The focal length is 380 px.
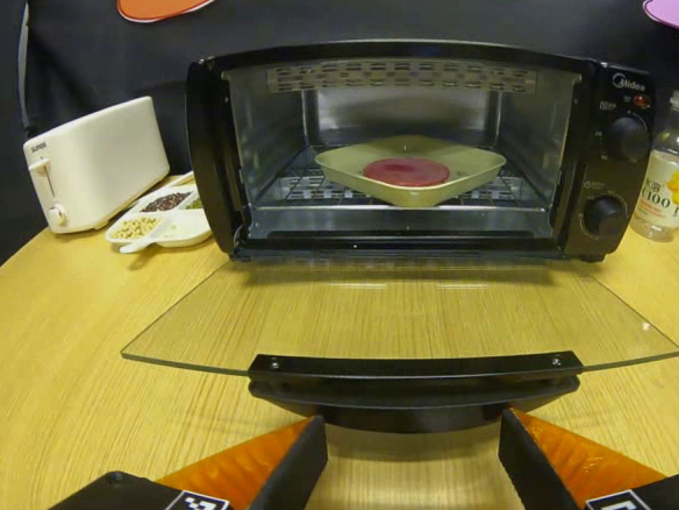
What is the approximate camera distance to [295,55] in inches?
8.16

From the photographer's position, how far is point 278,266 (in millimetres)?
318

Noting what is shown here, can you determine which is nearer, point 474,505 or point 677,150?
point 474,505

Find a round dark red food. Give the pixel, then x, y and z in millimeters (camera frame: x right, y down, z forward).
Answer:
(405,171), at (54, -81, 307)

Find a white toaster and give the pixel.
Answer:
[94, 162]

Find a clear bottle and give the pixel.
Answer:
[663, 182]

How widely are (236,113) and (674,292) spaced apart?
39.8 centimetres

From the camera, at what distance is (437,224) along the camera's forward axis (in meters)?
0.289

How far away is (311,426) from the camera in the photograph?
0.432ft

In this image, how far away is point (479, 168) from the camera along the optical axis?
305mm

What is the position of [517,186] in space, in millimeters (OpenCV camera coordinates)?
(158, -72, 302)

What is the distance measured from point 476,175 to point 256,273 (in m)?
0.205

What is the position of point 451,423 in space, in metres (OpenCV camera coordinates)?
(0.042, 0.077, 0.130)

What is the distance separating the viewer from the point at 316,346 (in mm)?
231

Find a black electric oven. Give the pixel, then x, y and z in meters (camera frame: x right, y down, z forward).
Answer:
(609, 164), at (0.185, -0.075, 0.202)

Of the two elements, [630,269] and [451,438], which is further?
[630,269]

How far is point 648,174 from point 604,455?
0.342 m

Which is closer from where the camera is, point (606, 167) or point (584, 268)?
point (606, 167)

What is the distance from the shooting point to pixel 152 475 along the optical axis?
149 mm

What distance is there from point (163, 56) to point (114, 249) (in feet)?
1.320

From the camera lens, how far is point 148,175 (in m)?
0.498
